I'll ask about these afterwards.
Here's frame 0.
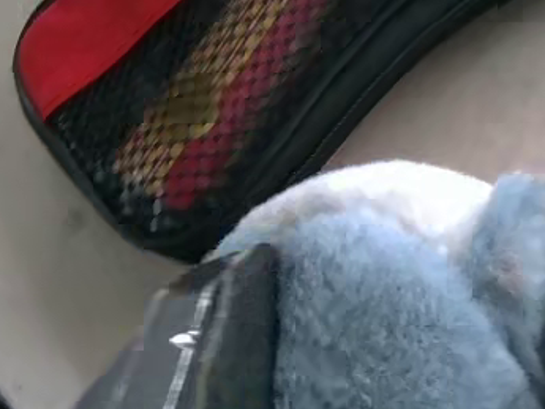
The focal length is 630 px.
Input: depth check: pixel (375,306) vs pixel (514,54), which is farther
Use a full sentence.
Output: Of pixel (375,306) and pixel (514,54), the one with the larger depth is pixel (514,54).
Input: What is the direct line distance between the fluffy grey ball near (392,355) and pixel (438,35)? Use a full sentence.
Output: The fluffy grey ball near (392,355) and pixel (438,35) are 9.5 cm apart.
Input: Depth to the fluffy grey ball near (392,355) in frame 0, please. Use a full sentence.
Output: The estimated depth of the fluffy grey ball near (392,355) in frame 0 from the camera is 7.7 cm.
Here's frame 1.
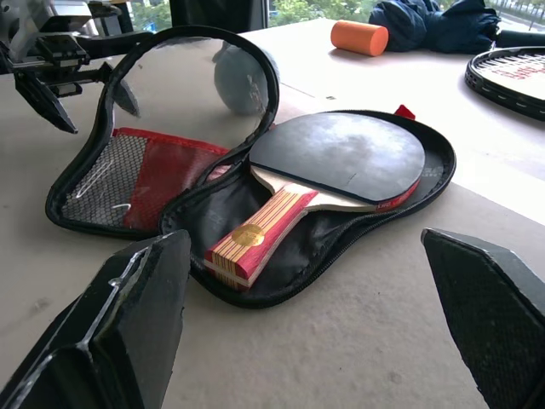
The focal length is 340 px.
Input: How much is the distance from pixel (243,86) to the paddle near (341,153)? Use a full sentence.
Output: The distance from pixel (243,86) to the paddle near (341,153) is 15.0 cm.
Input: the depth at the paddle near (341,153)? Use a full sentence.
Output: The paddle near (341,153) appears at a camera distance of 28.0 cm.
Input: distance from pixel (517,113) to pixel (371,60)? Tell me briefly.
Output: The estimated distance from pixel (371,60) to pixel (517,113) is 23.9 cm.
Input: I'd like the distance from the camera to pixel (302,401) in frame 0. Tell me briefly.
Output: The camera depth at pixel (302,401) in frame 0 is 7.9 cm.
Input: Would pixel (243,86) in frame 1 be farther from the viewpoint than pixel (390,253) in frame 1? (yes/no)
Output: Yes
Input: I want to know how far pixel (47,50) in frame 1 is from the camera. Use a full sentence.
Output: In camera coordinates, pixel (47,50) in frame 1 has a depth of 30.3 cm.
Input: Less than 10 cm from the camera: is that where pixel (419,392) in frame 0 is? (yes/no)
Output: Yes
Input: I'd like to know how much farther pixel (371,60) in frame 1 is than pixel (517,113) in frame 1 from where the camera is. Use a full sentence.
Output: The depth of pixel (371,60) in frame 1 exceeds that of pixel (517,113) in frame 1 by 17.2 cm.
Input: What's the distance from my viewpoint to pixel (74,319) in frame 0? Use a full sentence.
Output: Judging by eye, pixel (74,319) in frame 0 is 18.5 cm from the camera.
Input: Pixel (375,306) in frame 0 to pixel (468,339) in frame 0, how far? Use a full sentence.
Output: From pixel (375,306) in frame 0 to pixel (468,339) in frame 0 it is 1.3 cm.
